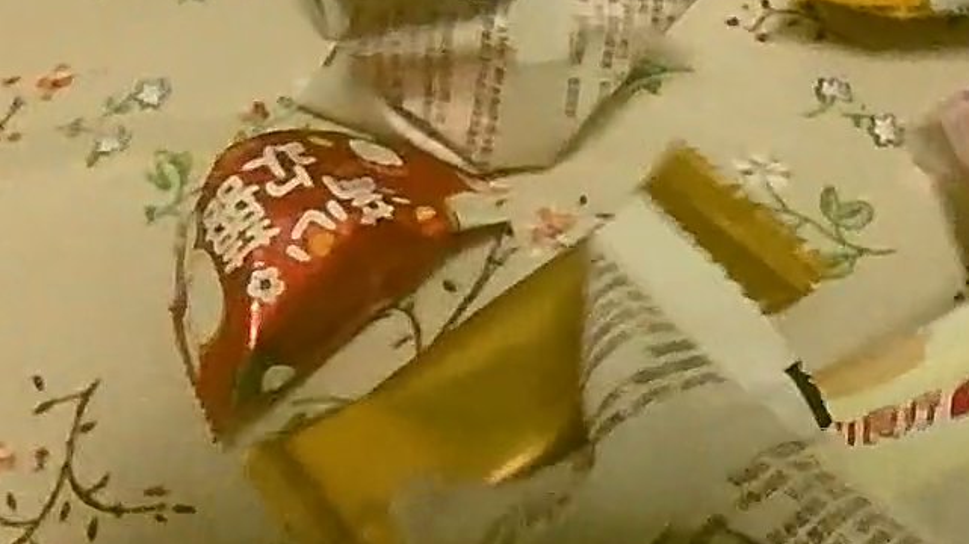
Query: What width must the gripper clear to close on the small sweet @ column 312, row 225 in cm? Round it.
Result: 4
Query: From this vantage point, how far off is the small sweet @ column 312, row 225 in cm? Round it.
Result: 19
